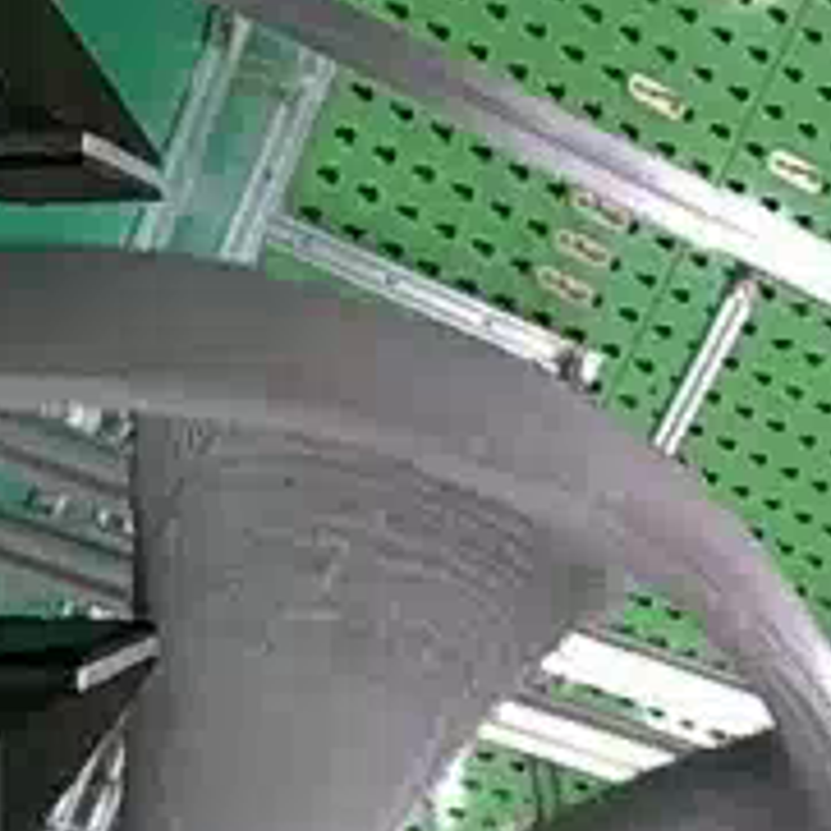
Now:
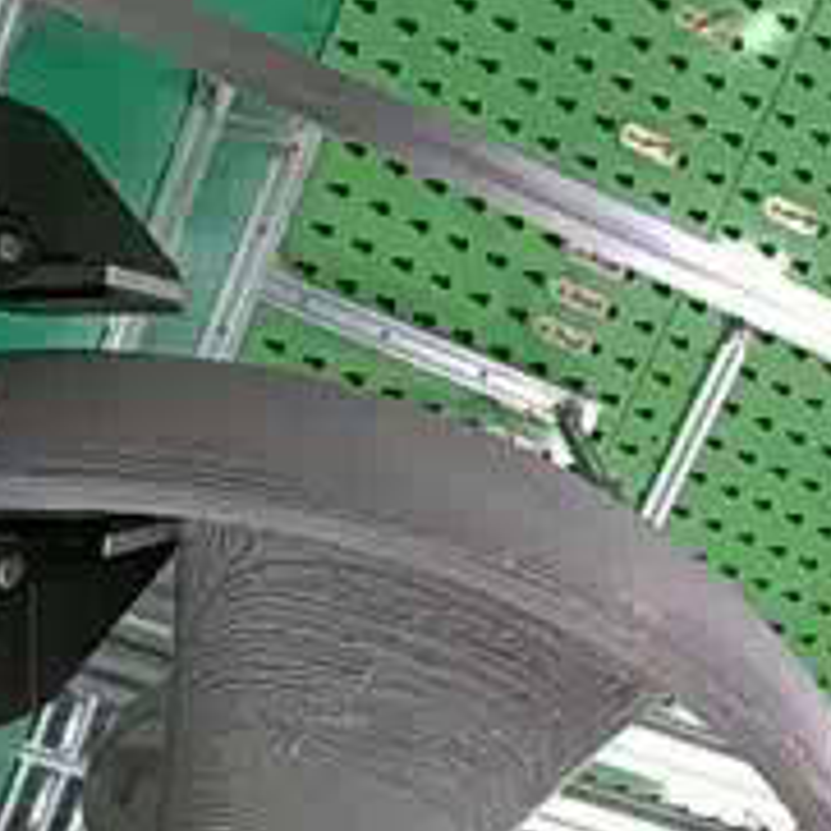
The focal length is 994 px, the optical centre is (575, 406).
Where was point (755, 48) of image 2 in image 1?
[764, 0]
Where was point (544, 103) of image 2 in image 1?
[551, 50]
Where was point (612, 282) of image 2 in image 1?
[615, 234]
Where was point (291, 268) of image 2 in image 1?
[296, 213]
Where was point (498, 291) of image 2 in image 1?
[501, 240]
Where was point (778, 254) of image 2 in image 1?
[780, 209]
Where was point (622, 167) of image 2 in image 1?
[627, 117]
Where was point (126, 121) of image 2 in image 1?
[145, 62]
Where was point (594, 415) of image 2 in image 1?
[595, 366]
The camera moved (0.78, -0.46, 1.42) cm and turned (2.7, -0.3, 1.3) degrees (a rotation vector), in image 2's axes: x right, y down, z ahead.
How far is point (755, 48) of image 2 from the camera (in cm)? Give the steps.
In image 1: (764, 0)
Lens distortion: small
Without the rotation = (764, 0) rotated by (-2.7, 0.3, -1.3) degrees = (757, 49)
Disparity in x = 757 - 755 = 2 px, too small to triangulate
Depth by eye: about 118.5 cm
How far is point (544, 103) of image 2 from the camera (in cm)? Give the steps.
In image 1: (551, 50)
Lens distortion: small
Without the rotation = (551, 50) rotated by (-2.7, 0.3, -1.3) degrees = (549, 103)
Disparity in x = 549 - 544 = 5 px, too small to triangulate
Depth by eye: about 116.3 cm
